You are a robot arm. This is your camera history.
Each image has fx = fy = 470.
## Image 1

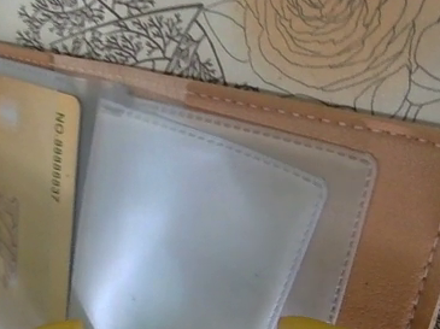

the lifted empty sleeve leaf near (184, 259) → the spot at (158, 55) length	5.1 centimetres
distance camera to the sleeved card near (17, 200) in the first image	14.2 centimetres
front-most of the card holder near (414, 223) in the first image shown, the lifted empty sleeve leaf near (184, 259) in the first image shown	The card holder
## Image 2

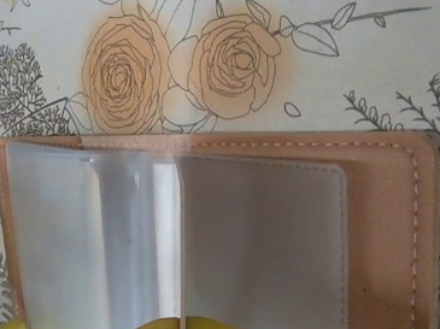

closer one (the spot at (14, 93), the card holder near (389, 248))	The card holder near (389, 248)
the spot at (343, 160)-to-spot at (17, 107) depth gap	8.0 centimetres
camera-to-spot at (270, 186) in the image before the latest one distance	10.3 centimetres
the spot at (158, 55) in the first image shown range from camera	11.4 centimetres
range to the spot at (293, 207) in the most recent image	10.8 centimetres
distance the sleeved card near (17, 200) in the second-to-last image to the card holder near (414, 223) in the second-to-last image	11.2 centimetres
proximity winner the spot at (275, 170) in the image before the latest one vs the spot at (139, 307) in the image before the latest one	The spot at (275, 170) in the image before the latest one
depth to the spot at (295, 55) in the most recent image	10.9 centimetres
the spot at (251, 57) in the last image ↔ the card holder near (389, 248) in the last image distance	5.4 centimetres
